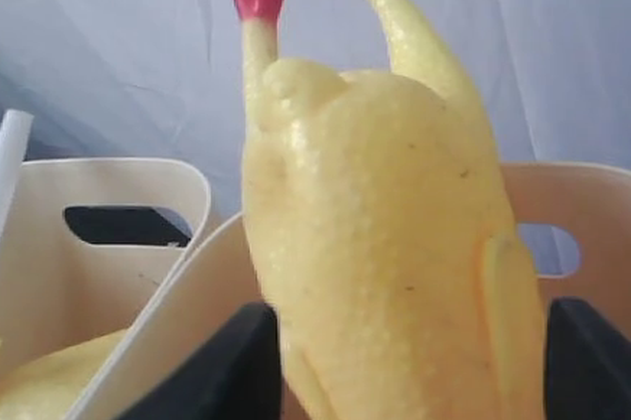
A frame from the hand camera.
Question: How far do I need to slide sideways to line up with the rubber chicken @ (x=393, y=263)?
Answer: Left by 4 mm.

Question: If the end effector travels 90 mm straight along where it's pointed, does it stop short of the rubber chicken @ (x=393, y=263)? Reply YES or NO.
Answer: NO.

